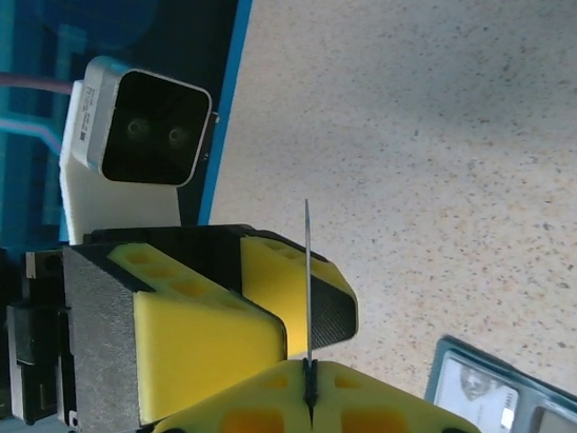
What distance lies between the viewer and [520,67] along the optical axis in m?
0.282

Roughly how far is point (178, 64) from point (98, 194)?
59.4 centimetres

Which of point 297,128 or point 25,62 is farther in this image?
point 25,62

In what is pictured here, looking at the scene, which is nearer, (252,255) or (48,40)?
(252,255)

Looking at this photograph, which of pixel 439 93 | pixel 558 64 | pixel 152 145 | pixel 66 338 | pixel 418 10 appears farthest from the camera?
pixel 418 10

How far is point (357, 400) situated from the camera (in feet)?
0.228

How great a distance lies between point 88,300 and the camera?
120 mm

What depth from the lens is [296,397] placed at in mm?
71

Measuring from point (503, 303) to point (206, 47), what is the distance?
626mm

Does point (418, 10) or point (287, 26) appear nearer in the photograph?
point (418, 10)

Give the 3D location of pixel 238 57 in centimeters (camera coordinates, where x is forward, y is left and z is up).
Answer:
(68.4, 8.1, 25.9)

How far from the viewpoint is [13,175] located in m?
0.627

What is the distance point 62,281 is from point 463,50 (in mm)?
319

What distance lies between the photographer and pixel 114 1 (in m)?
0.626

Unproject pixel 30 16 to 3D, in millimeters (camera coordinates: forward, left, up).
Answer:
(584, 353, 273)

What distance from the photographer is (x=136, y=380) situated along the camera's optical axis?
108 millimetres

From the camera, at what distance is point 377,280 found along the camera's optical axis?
379 mm

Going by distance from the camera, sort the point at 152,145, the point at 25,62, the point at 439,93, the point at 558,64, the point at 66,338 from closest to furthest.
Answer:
the point at 66,338 → the point at 152,145 → the point at 558,64 → the point at 439,93 → the point at 25,62

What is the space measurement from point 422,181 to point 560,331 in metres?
0.153

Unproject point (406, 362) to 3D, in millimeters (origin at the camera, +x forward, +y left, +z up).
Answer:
(342, -101, -125)

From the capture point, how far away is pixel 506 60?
0.291m

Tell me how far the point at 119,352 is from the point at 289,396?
6.2 cm

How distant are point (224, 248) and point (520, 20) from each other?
0.868ft
